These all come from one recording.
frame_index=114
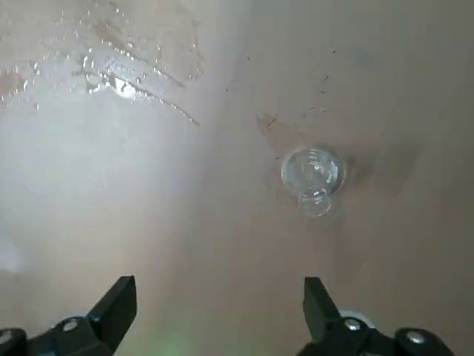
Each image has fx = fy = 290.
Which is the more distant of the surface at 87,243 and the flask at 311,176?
the surface at 87,243

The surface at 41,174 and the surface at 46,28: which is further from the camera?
the surface at 41,174

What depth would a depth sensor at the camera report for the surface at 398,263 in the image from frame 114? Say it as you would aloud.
forty-six centimetres

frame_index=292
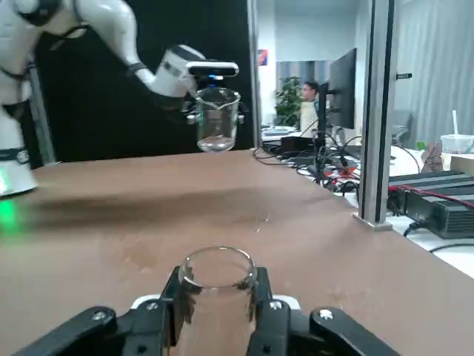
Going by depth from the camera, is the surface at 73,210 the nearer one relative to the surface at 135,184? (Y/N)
Y

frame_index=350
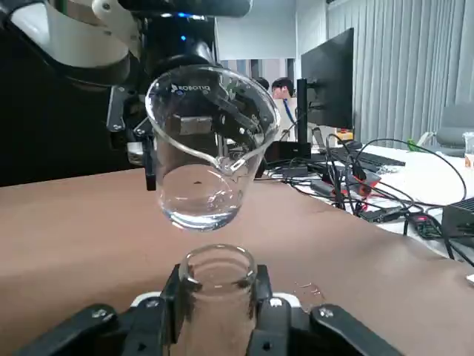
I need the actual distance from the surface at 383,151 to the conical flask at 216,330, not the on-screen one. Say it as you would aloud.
one hundred twenty-two centimetres

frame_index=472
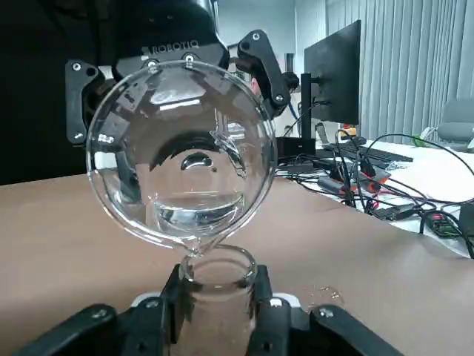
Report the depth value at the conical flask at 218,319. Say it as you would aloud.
thirteen centimetres

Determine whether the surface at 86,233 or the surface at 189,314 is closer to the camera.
the surface at 189,314

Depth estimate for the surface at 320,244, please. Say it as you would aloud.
forty-seven centimetres

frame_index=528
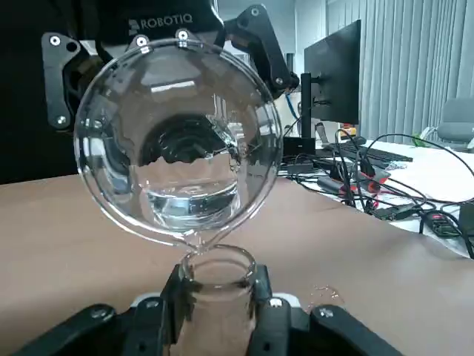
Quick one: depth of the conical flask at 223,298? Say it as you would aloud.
thirteen centimetres

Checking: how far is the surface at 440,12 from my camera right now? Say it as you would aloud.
three hundred twenty-three centimetres

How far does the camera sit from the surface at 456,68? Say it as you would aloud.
three hundred sixteen centimetres

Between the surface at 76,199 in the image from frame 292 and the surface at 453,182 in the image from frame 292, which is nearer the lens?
the surface at 453,182 in the image from frame 292

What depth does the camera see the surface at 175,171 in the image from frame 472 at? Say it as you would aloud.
seventeen centimetres

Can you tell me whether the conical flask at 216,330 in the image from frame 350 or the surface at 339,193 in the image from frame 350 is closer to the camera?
the conical flask at 216,330 in the image from frame 350

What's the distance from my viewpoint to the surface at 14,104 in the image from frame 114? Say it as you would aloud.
fifty-two centimetres

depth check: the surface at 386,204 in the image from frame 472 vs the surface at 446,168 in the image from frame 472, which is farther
the surface at 446,168 in the image from frame 472

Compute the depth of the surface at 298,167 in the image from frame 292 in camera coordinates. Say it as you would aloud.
one hundred fourteen centimetres

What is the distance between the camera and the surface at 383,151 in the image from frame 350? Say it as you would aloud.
one hundred seventeen centimetres

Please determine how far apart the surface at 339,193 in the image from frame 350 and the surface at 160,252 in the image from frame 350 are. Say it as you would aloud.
forty-two centimetres

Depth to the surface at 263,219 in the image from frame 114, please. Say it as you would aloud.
forty-eight centimetres

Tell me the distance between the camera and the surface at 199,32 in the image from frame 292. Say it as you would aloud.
one hundred forty-four centimetres

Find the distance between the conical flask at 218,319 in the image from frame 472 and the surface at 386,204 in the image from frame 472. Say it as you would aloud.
fifty-seven centimetres

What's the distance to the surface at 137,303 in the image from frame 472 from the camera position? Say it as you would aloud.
eleven centimetres

